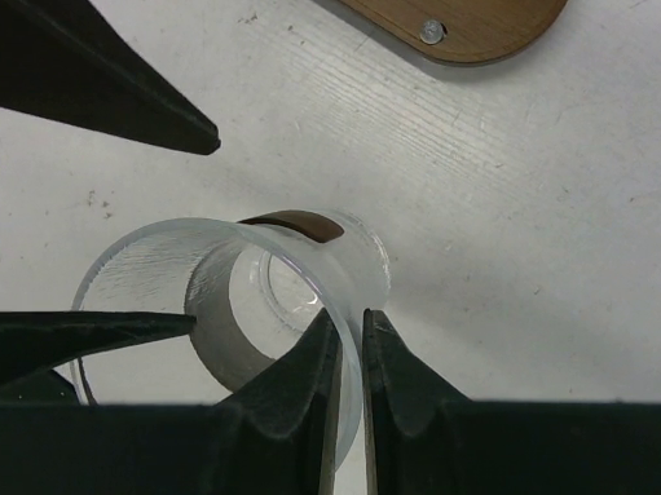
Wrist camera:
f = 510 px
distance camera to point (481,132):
28 cm.
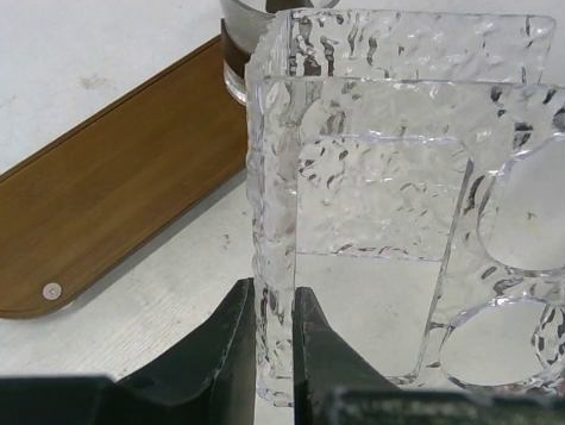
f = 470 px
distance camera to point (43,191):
33 cm.
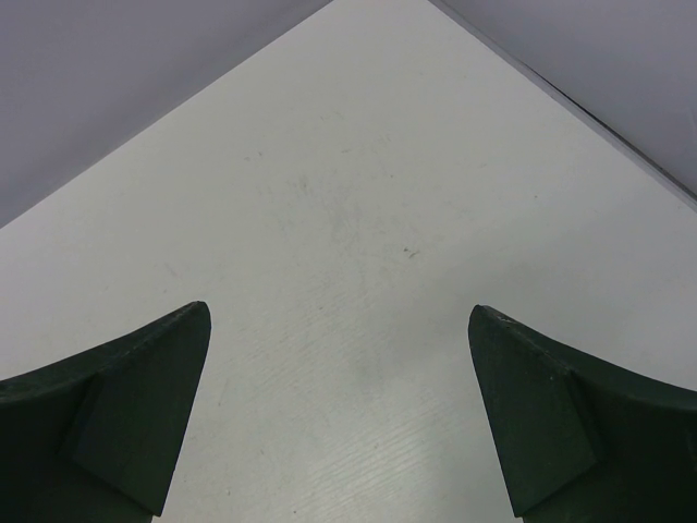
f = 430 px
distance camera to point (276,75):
53 cm.
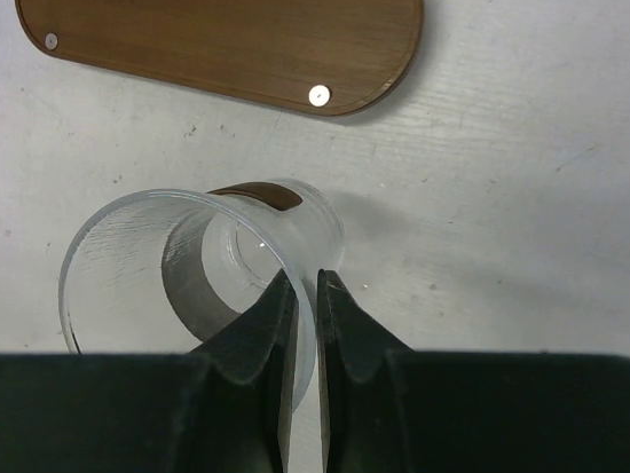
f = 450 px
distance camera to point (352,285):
29 cm.
